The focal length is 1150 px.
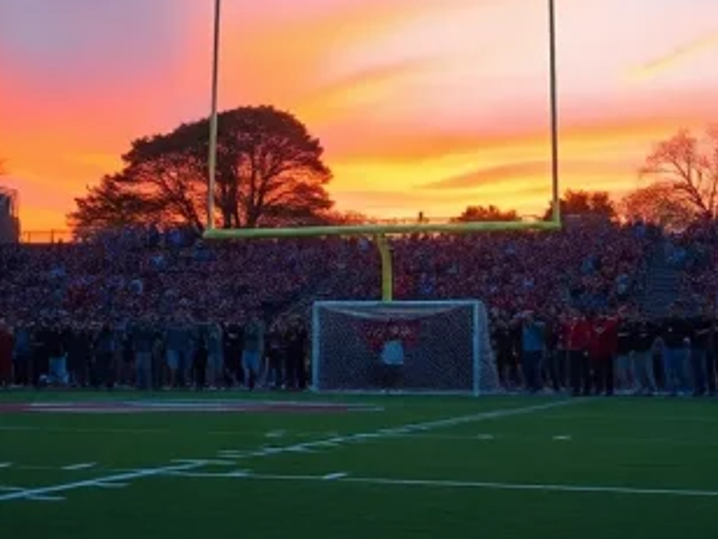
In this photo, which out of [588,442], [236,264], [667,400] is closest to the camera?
[588,442]

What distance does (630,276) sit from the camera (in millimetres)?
30625

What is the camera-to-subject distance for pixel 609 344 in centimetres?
2108

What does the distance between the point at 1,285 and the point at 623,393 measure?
23406 millimetres

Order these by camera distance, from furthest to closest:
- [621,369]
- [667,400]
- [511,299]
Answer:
[511,299], [621,369], [667,400]

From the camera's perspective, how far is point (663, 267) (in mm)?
31859

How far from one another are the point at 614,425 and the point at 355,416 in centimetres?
348

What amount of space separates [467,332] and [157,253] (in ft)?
59.0

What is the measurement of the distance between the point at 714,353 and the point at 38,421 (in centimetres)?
1207

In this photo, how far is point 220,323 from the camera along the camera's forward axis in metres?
26.4

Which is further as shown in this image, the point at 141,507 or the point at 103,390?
the point at 103,390

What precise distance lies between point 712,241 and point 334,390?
13.4 meters

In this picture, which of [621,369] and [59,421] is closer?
[59,421]

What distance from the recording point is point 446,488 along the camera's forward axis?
743cm

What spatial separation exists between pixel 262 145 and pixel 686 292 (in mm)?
37517

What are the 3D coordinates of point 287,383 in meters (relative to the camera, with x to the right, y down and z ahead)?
(-1.47, 2.37, 24.52)

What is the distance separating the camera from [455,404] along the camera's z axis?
17.9 meters

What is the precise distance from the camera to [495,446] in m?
10.4

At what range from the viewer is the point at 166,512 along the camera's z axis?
6.50 m

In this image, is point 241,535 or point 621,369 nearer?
point 241,535

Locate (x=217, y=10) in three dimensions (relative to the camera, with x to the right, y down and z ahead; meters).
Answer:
(-3.03, -5.59, 24.79)

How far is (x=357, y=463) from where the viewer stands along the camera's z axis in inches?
357

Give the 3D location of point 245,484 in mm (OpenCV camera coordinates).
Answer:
(-734, 1401, 7742)
